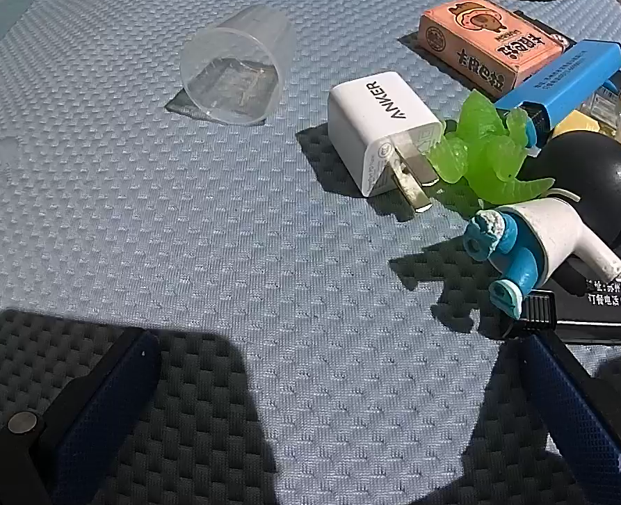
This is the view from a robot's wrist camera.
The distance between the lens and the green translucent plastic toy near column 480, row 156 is 0.116 metres.
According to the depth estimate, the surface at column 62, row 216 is 0.135 metres from the camera.
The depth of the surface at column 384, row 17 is 0.191 metres.
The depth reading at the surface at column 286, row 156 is 0.144 metres.
